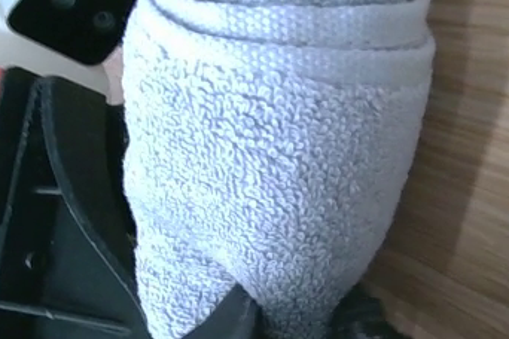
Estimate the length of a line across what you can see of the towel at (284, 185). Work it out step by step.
Physical size ≈ 6.1 cm
Edge pixels: (124, 185), (402, 185)
Size in pixels = 402 - 124 = 278 px
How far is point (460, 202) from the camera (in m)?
0.133
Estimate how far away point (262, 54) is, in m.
0.103
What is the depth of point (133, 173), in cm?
12.6
